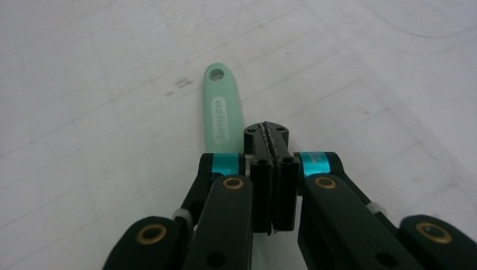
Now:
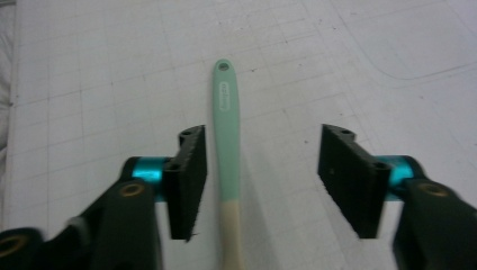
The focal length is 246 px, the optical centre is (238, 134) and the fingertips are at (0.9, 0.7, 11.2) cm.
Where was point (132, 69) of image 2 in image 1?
[59, 114]
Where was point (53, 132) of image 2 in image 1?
out of view
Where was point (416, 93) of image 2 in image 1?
[471, 52]
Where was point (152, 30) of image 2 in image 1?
[81, 56]
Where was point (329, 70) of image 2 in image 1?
[330, 50]
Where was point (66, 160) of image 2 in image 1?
out of view
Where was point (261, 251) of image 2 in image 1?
out of view
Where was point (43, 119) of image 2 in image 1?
out of view
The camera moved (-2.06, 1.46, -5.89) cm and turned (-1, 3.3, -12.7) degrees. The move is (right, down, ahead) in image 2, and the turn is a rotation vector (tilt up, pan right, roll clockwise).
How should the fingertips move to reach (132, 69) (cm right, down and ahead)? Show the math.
In image 1: (59, 114)
Lens distortion: small
Without the rotation = (59, 114) rotated by (1, -3.3, 12.7) degrees = (46, 66)
Parallax in x = 46 - 132 = -86 px
Pixels from centre = 46 - 238 = -192 px
Depth = (focal length * move right - pixels from centre * move ahead) / parallax = (246 * (-2.06) - (-192) * (-5.89)) / (-86) = (-506.76 - 1130.88) / (-86) = -1637.64 / (-86) = 19.0 cm
Right of the camera = (x - centre x) * depth / focal length = (132 - 238) * 19.0 / 246 = -8.2 cm
Down from the camera = (y - centre y) * depth / focal length = (69 - 134) * 19.0 / 246 = -5.0 cm
Offset = (right, down, depth) - fingertips = (-8.2, -5.0, 19.0) - (0.9, 0.7, 11.2) = (-9.1, -5.7, 7.8) cm
Is that point where the fingertips would close? no
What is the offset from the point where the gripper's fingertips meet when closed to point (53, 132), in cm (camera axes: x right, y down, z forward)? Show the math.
In image 1: out of view, so can't triangulate
Depth by eye ≈ 16.7 cm
Right of the camera ≈ -12.7 cm
Down from the camera ≈ -0.2 cm
Offset = (right, down, depth) - fingertips = (-12.7, -0.2, 16.7) - (0.9, 0.7, 11.2) = (-13.6, -0.9, 5.5) cm
Is that point where the fingertips would close? no
